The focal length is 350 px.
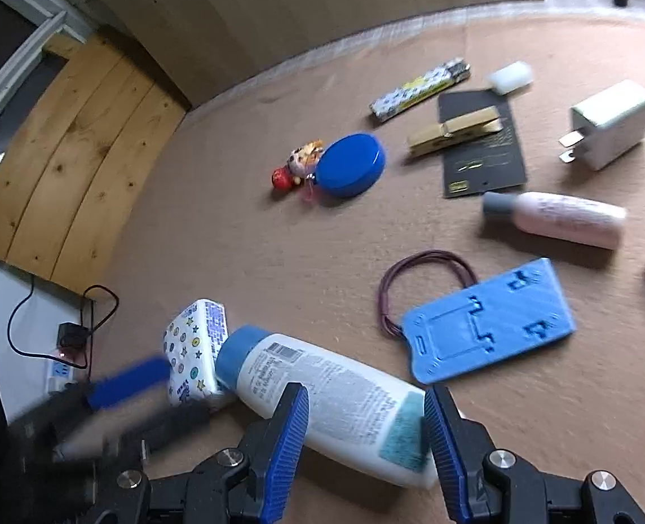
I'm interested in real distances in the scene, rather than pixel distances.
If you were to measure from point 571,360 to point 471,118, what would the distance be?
0.15 metres

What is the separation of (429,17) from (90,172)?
1.733ft

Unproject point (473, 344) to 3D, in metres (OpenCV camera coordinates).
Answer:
(0.067, 0.036, 0.141)

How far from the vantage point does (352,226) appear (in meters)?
0.22

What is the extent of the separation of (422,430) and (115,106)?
2.126ft

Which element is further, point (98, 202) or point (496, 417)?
point (98, 202)

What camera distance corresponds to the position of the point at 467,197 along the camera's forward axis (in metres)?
0.18

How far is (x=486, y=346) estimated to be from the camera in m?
0.14

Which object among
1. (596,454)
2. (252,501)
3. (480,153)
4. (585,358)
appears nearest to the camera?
(252,501)

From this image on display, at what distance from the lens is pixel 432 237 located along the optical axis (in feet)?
0.60

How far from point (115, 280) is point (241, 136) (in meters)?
0.27

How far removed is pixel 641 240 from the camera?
0.376 feet

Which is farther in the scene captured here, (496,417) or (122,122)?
(122,122)

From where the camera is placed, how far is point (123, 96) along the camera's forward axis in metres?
0.50

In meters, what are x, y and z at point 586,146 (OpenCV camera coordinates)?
(0.132, -0.065, 0.135)

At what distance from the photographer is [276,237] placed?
259mm

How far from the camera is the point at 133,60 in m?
0.50

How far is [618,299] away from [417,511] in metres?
0.14

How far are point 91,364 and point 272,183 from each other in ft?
1.25

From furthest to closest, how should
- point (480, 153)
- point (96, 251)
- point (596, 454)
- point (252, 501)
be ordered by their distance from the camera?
point (96, 251), point (480, 153), point (596, 454), point (252, 501)

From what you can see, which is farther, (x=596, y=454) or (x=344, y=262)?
(x=344, y=262)

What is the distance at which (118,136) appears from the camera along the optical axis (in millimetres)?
497

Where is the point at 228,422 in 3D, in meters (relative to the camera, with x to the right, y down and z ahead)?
(-0.066, 0.106, 0.213)
